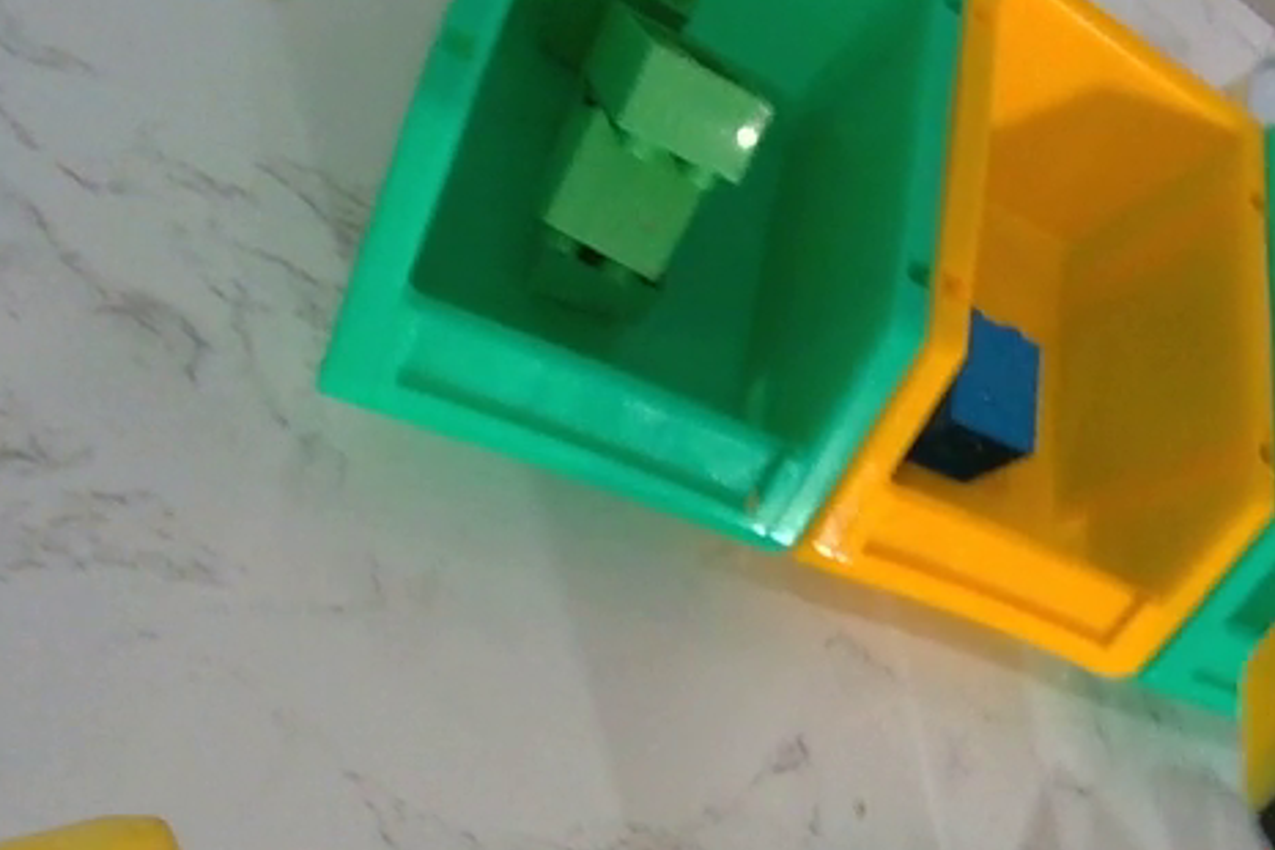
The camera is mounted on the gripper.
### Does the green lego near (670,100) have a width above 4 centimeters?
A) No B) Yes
A)

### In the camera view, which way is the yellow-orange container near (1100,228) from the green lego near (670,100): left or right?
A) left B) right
B)

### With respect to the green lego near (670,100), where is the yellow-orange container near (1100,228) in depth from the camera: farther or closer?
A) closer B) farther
B)

